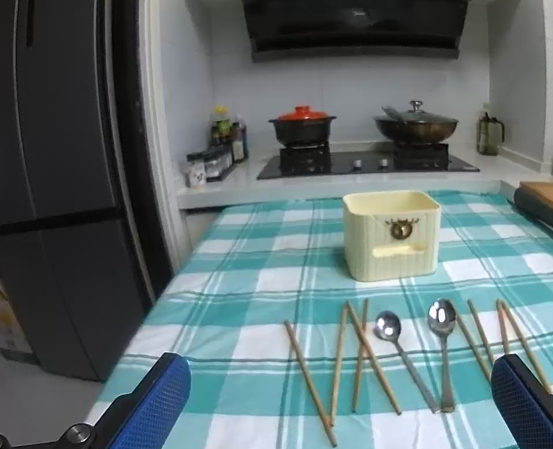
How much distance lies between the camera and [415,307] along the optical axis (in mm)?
512

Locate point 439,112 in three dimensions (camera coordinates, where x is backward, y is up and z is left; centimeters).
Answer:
(-146.1, 52.9, -72.3)

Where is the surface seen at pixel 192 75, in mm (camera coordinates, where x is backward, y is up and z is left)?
(-1266, 566, 336)

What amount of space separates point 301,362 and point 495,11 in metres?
1.622

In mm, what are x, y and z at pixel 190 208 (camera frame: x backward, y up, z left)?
(-1125, 52, 276)

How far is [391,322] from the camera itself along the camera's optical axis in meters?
0.458

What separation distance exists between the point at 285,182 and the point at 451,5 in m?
0.983

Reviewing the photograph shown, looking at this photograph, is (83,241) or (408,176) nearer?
(408,176)

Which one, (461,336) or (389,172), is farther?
(389,172)

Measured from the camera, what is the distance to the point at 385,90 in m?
1.467

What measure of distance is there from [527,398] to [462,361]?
37.5cm

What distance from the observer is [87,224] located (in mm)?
1125

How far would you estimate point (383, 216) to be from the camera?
0.562 metres

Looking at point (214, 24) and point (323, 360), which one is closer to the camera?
point (323, 360)

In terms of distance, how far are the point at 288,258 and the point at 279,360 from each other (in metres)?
0.305

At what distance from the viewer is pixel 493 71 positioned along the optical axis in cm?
130.0

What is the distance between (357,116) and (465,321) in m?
1.244

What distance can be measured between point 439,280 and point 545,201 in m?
0.434

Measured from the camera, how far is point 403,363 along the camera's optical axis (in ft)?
1.320

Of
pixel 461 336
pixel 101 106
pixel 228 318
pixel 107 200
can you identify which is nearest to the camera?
pixel 461 336

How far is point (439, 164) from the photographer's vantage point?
3.810ft

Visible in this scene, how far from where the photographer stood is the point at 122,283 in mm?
1185

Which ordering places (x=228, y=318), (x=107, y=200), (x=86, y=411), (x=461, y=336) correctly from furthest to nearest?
(x=86, y=411)
(x=107, y=200)
(x=228, y=318)
(x=461, y=336)
